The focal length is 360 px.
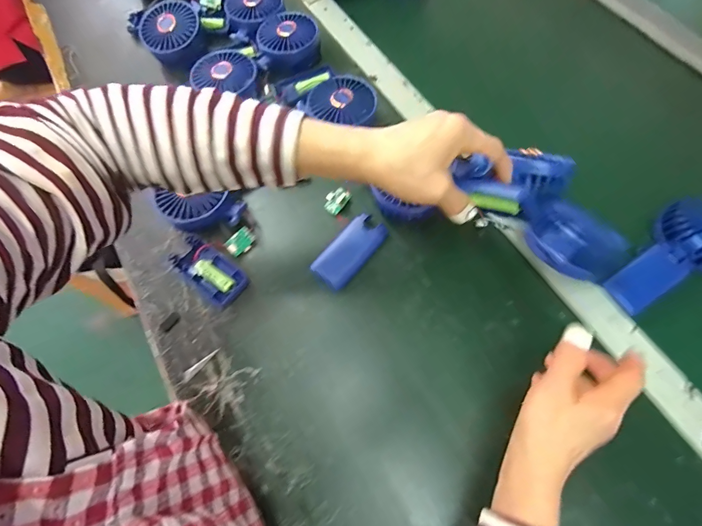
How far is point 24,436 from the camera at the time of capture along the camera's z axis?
15.7 centimetres

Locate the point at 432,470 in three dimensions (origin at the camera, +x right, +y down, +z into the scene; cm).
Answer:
(7.5, 19.0, 32.9)

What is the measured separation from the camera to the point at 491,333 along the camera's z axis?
1.230ft

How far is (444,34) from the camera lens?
1.15 meters

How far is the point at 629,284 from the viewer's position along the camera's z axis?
0.38m

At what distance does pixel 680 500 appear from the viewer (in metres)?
0.31

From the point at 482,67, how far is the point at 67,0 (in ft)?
3.63

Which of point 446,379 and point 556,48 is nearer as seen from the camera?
point 446,379

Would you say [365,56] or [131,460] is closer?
[131,460]

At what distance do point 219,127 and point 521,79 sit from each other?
4.058 ft

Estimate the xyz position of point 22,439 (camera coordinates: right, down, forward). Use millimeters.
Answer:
(-142, 76, 156)

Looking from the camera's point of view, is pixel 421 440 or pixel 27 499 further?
pixel 421 440

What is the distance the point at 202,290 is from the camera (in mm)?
407

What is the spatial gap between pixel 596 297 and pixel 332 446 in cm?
31.3

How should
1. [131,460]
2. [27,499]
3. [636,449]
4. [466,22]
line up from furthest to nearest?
[466,22]
[636,449]
[131,460]
[27,499]

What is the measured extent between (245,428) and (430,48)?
1225mm

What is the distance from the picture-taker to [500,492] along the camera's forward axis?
270 mm

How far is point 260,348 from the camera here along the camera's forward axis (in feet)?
1.25

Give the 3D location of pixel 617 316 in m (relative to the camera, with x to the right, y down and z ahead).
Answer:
(0.276, 0.055, 0.374)

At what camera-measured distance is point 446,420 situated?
346mm

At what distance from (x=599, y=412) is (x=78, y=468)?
1.048ft

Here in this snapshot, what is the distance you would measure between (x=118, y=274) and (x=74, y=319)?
0.41 metres

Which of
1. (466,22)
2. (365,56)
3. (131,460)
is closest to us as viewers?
(131,460)
